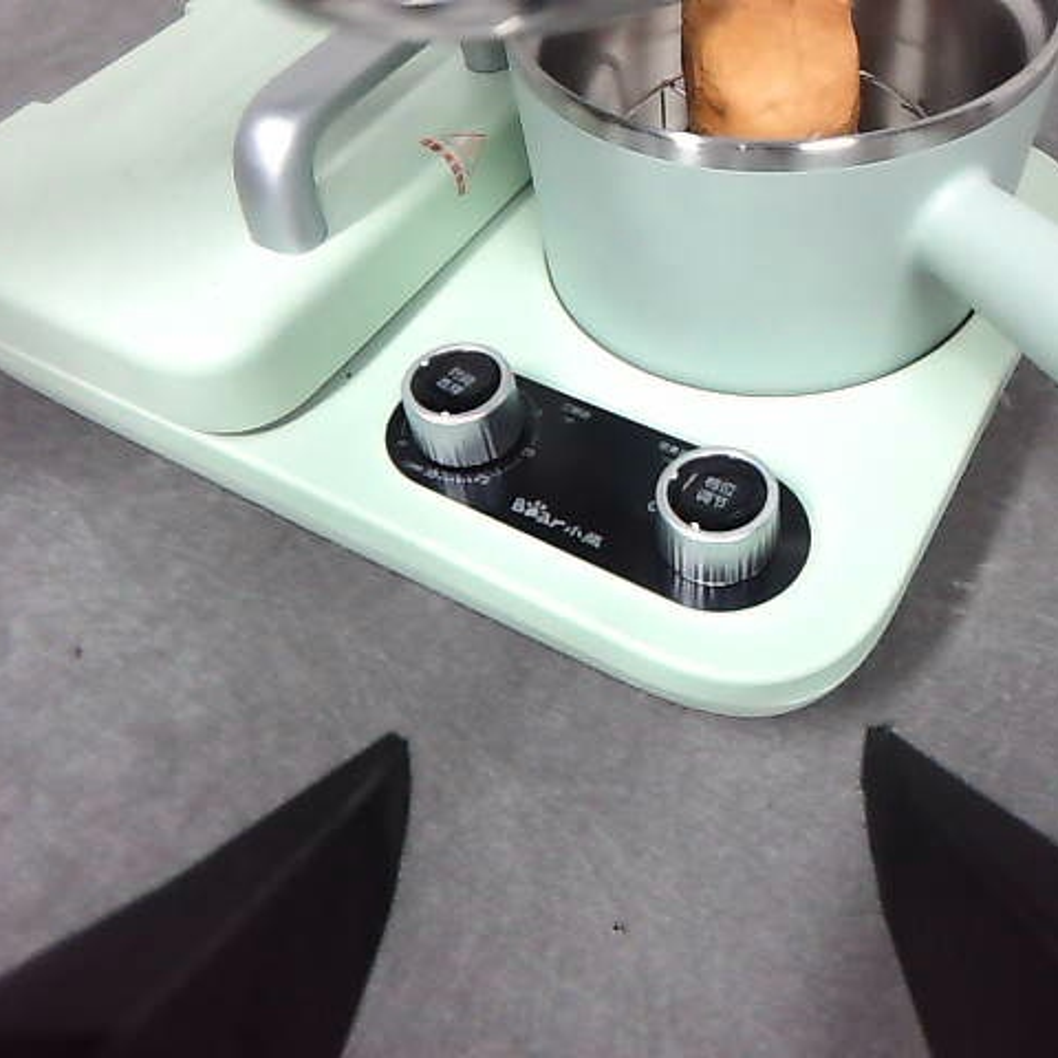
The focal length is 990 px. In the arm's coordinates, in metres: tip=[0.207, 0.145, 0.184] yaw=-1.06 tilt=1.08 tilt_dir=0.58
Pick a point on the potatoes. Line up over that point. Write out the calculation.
Potatoes: pixel (772, 62)
Where the gripper would land: below the picture
Offset right in the picture ~ 0.036 m
Offset up in the picture ~ 0.219 m
Picture right, in the arm's axes = (cos(yaw), sin(yaw)) = (cos(-1.06), sin(-1.06)) = (0.489, -0.872)
Picture up, in the arm's axes = (-sin(yaw), cos(yaw)) = (0.872, 0.489)
Move = offset right * picture right + offset up * picture up = 0.036 * (0.489, -0.872) + 0.219 * (0.872, 0.489) = (0.209, 0.076) m
Goal = tip + move = (0.207, 0.145) + (0.209, 0.076) = (0.416, 0.221) m
Length of the move = sqrt(0.209**2 + 0.076**2) = 0.222 m
Already lined up (within 0.02 m)? 0.222 >= 0.02, so no
